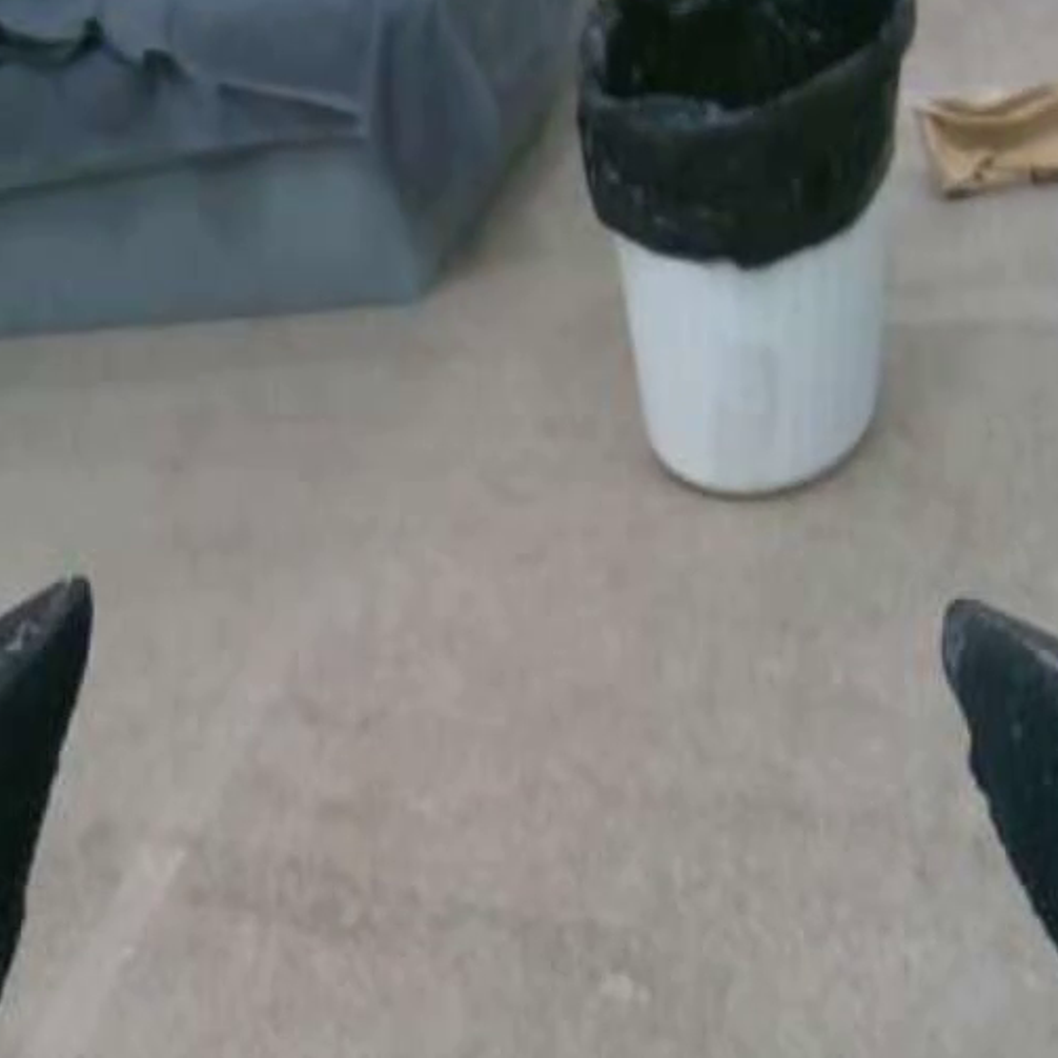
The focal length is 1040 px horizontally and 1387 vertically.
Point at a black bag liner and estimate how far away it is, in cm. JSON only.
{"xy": [802, 99], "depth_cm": 67.5}
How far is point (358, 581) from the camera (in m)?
0.93
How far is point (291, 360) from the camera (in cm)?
125.5
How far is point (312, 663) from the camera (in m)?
0.87
